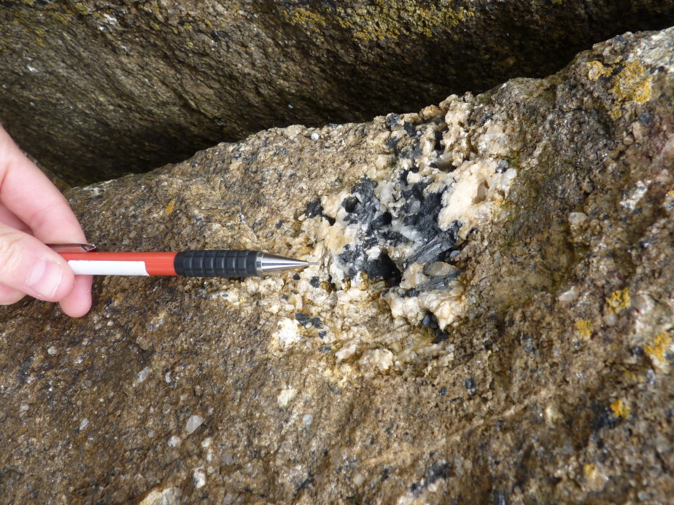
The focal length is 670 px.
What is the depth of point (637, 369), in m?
0.193
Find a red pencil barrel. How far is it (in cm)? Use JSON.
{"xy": [148, 258], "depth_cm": 26.7}
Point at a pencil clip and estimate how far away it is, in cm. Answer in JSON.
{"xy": [71, 247], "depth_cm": 30.1}
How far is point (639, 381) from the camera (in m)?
0.191
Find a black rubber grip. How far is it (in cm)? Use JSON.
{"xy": [217, 263], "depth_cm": 25.7}
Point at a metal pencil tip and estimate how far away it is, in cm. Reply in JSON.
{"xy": [279, 263], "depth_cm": 25.5}
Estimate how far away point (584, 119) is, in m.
0.236
